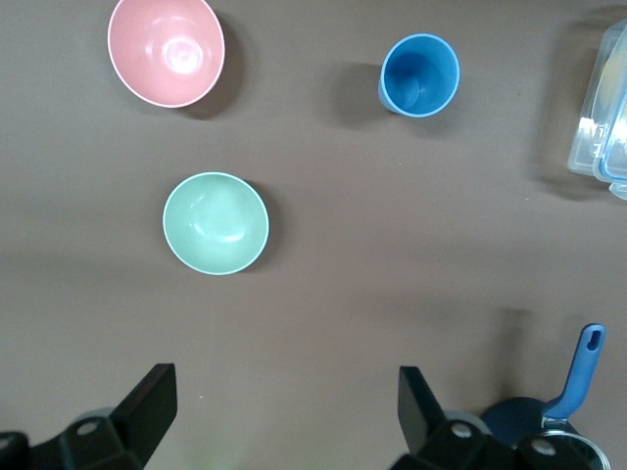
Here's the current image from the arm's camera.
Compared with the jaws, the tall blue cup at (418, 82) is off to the right.
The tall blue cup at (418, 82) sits fifty centimetres from the camera.
